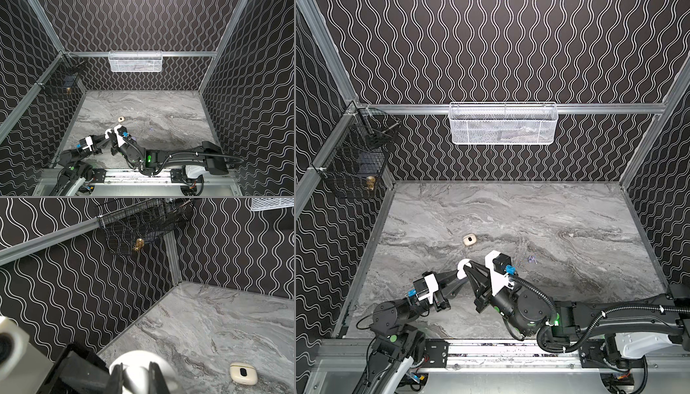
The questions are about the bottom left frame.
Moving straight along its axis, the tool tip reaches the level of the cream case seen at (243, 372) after 183 mm.
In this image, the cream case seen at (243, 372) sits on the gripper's right.
